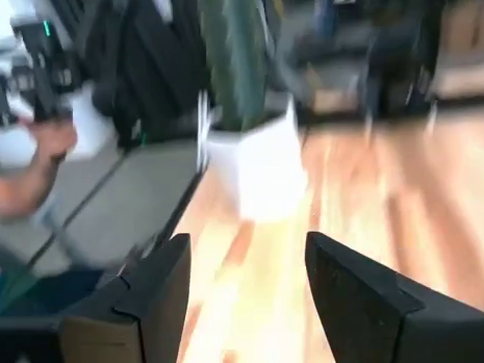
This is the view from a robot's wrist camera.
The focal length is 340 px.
Is the robot's tool lined up with the pot located at column 261, row 166, allowing 40 mm of error? Return JSON. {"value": false}
How much further along its pointing direction must the tool tip go to reach the level of the pot located at column 261, row 166 (mm)? Return JSON. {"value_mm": 339}
